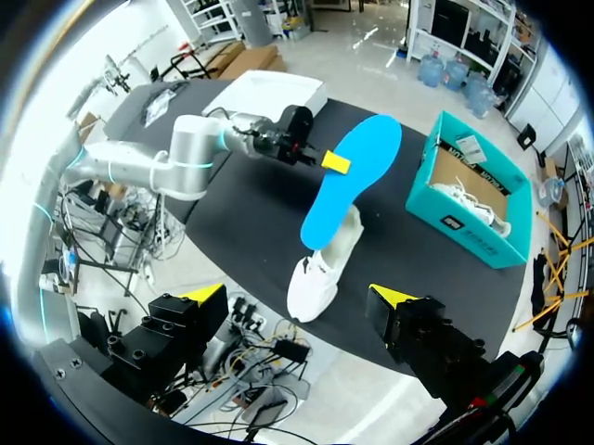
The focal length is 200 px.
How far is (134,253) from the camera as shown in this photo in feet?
4.65

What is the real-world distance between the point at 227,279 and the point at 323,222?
119.3 centimetres

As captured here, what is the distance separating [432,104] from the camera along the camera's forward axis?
57.47 inches

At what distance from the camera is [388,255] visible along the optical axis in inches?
18.08

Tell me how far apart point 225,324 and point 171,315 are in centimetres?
123.0

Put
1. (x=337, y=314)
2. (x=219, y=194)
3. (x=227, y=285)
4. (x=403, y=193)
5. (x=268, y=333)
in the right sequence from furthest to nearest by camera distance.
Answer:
(x=227, y=285), (x=268, y=333), (x=219, y=194), (x=403, y=193), (x=337, y=314)

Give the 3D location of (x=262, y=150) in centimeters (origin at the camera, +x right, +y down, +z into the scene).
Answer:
(-6.7, -12.4, 34.1)

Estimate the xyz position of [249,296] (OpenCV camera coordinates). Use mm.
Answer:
(-302, 475, 1111)

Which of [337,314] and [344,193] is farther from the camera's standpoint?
[337,314]

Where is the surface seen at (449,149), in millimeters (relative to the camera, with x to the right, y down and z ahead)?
(501, -228, 480)

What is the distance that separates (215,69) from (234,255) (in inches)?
89.13

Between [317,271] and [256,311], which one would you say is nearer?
[317,271]

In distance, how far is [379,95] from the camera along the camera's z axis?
1588 mm

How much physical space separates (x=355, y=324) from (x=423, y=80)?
8.159 feet

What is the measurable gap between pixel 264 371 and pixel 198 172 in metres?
1.14

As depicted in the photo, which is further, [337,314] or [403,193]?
[403,193]

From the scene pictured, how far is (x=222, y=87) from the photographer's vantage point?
81.6 centimetres

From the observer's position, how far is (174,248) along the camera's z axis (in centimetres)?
145.0

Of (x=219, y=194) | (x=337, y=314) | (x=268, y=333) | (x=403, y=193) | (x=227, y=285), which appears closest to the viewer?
(x=337, y=314)

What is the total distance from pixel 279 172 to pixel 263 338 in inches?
38.56

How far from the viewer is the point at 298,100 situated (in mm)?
657

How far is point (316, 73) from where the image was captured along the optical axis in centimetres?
183.4

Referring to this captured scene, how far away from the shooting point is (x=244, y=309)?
106.6 cm
